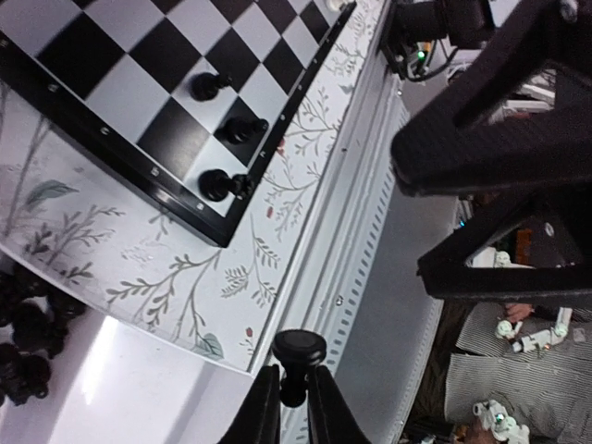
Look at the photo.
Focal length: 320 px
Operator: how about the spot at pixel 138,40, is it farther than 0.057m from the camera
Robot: Yes
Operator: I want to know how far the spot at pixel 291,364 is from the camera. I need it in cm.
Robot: 8.3cm
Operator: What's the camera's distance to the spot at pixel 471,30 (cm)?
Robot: 30.8cm
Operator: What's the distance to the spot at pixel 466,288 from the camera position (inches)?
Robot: 3.6in
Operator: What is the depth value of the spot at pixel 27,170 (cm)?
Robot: 10.5cm
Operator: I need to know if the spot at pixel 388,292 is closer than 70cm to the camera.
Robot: Yes
